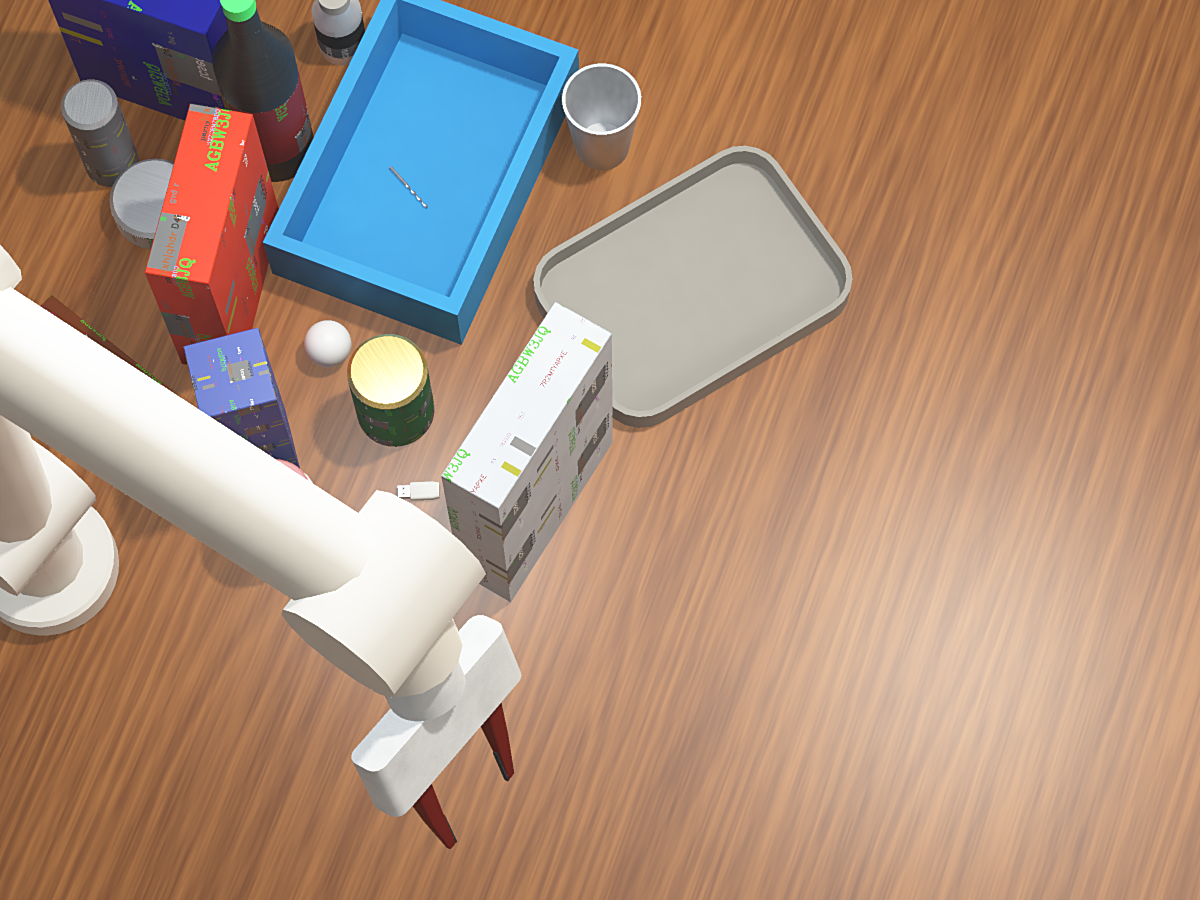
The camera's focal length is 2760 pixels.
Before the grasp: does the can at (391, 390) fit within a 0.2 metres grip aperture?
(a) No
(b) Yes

b

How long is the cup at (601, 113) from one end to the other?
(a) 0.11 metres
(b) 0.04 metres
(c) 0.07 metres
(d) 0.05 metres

a

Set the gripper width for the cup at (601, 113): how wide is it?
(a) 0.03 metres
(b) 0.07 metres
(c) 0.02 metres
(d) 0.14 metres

b

